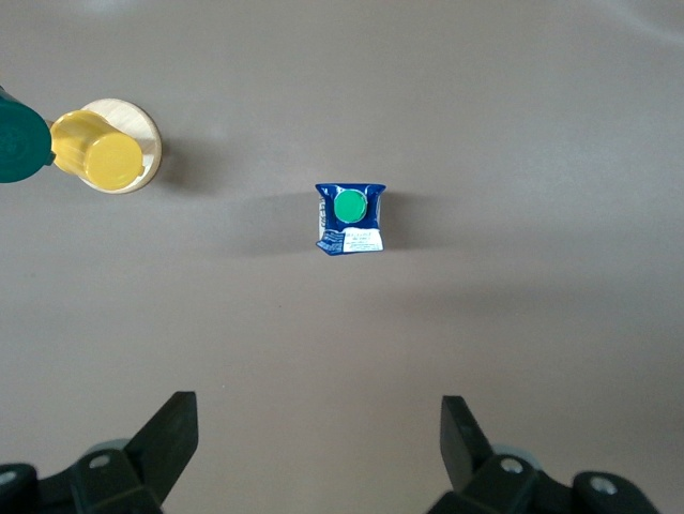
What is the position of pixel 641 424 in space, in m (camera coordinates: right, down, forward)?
(0.467, 0.261, 0.633)

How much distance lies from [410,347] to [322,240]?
0.293 metres

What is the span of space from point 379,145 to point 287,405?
415mm

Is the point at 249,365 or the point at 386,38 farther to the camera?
the point at 249,365

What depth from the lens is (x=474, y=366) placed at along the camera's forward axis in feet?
2.056

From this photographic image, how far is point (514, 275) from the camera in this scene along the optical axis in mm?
609

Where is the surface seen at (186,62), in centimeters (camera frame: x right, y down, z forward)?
(-21.7, -27.1, 58.0)

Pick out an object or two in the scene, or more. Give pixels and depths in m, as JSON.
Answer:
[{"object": "wooden disc", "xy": [131, 116], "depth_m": 0.583}, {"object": "milk", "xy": [352, 218], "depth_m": 0.398}]

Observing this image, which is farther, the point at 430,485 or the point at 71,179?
the point at 430,485

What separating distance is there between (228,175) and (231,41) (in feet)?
0.601

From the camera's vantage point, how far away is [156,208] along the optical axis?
60.7cm

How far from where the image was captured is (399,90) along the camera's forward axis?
1.905 feet

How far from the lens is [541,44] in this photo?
57.0cm

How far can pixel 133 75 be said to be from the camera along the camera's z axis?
58.3 cm

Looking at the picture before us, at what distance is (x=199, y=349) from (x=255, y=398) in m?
0.114

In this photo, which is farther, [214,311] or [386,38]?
[214,311]

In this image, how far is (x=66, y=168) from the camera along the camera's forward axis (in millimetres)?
464

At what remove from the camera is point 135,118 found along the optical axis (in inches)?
22.95
